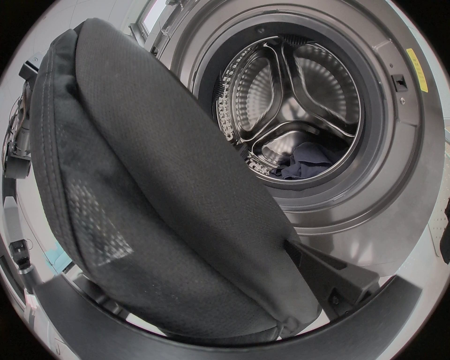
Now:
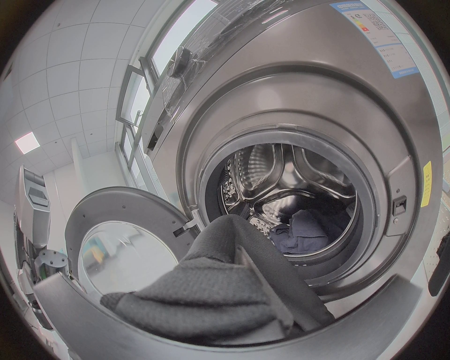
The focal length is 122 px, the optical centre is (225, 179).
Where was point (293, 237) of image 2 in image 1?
[295, 163]
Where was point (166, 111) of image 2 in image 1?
[162, 32]
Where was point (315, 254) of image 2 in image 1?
[320, 175]
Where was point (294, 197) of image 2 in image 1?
[295, 133]
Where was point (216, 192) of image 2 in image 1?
[210, 106]
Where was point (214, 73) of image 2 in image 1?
out of view
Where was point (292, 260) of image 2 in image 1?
[296, 183]
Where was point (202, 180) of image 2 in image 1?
[195, 82]
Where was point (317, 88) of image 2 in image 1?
out of view
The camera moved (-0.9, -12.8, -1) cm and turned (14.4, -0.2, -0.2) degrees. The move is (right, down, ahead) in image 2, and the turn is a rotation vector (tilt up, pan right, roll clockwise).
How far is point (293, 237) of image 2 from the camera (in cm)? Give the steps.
In image 1: (295, 163)
Lens distortion: too large to triangulate
Depth: about 29.2 cm
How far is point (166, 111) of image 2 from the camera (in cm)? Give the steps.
In image 1: (162, 32)
Lens distortion: too large to triangulate
Depth: about 21.1 cm
